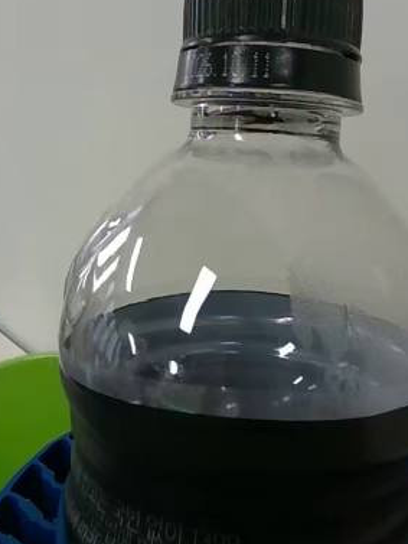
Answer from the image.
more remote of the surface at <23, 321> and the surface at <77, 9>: The surface at <23, 321>.
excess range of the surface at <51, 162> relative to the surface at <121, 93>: 11.8 cm.
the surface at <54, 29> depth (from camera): 42.1 cm.
